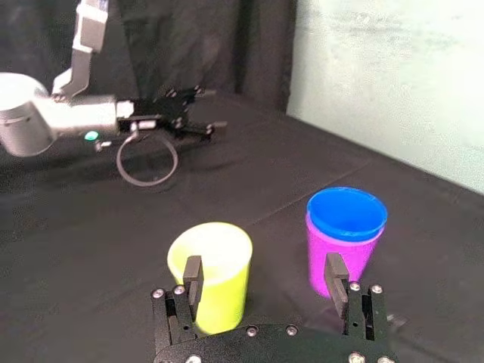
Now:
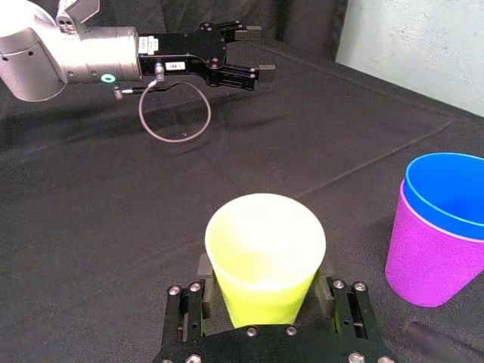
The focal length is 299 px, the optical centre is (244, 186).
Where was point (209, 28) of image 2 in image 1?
[174, 93]
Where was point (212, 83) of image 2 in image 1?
[177, 138]
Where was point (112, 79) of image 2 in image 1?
[93, 137]
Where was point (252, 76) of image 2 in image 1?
[209, 131]
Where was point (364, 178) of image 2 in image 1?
[300, 208]
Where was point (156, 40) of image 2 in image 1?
[132, 105]
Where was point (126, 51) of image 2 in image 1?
[107, 114]
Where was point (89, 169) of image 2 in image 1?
[73, 211]
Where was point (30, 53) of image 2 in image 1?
[28, 119]
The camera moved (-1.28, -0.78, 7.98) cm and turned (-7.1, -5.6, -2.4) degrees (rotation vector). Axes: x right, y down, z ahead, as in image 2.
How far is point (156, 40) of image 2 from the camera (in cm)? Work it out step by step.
Same point in image 1: (132, 105)
Lens distortion: small
Without the rotation = (132, 105) rotated by (7.1, 5.6, 2.4) degrees = (165, 63)
Shift in y = 63 - 40 = 23 px
Pixels from centre = 63 - 186 = -123 px
Depth = (focal length · move down - pixels from centre · move ahead) / shift = (299 · (-0.78) - (-123) · 7.98) / 23 = (-233.22 - (-981.54)) / 23 = 748.32 / 23 = 32.5 cm
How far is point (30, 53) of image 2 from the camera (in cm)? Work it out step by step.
Same point in image 1: (28, 119)
Lens distortion: small
Without the rotation = (28, 119) rotated by (7.1, 5.6, 2.4) degrees = (66, 76)
Shift in x = 66 - 30 = 36 px
Pixels from centre = 66 - 244 = -178 px
Depth = (focal length · move right - pixels from centre · move ahead) / shift = (299 · (-1.28) - (-178) · 7.98) / 36 = (-382.72 - (-1420.44)) / 36 = 1037.72 / 36 = 28.8 cm
